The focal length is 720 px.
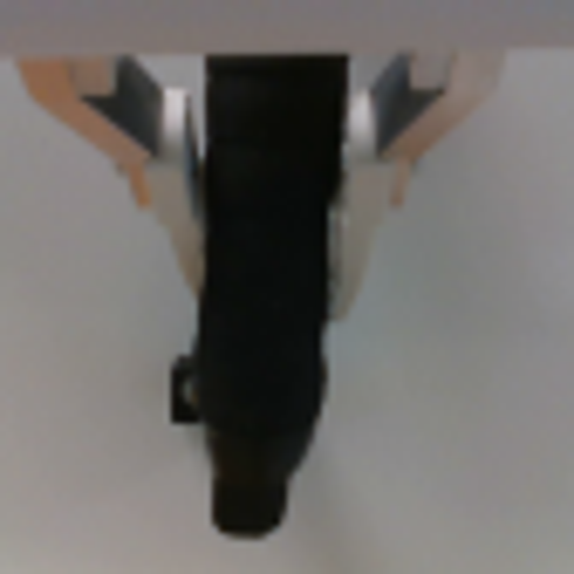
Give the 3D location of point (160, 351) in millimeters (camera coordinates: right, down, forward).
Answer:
(-60, 29, 326)

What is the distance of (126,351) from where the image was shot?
12.78 inches

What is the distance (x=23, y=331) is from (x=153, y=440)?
0.249 ft

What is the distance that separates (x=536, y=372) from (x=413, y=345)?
5.9 cm

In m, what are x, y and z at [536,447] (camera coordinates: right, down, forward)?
(0.112, 0.074, 0.336)

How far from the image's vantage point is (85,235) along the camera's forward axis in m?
0.329

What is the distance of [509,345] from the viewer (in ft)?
1.114

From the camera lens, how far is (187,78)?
0.340 m

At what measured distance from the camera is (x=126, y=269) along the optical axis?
328 millimetres

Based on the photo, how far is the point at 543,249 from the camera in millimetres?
346

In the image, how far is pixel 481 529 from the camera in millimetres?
330

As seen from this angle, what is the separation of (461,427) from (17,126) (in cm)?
24.6

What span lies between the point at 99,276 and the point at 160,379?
0.054 m

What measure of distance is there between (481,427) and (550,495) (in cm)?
4.4

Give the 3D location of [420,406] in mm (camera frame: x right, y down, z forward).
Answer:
(58, 55, 333)

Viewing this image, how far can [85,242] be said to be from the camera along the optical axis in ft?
1.077

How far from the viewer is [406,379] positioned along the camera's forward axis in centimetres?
33.4

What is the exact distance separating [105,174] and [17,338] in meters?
0.084
